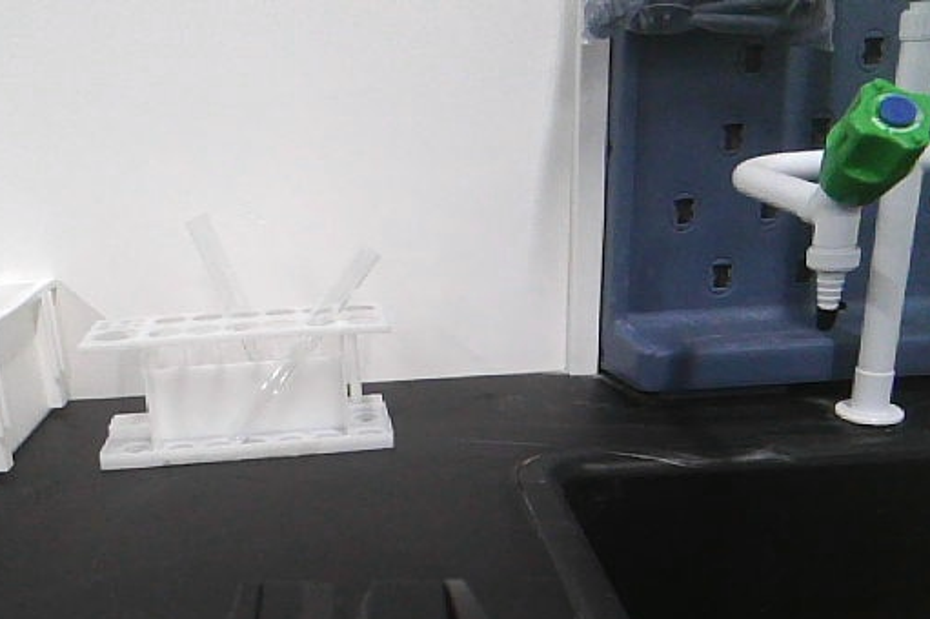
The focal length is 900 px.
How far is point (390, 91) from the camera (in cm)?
75.4
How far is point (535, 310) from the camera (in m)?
0.82
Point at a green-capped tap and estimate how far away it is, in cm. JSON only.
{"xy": [872, 146], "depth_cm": 43.4}
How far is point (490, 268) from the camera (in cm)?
80.7
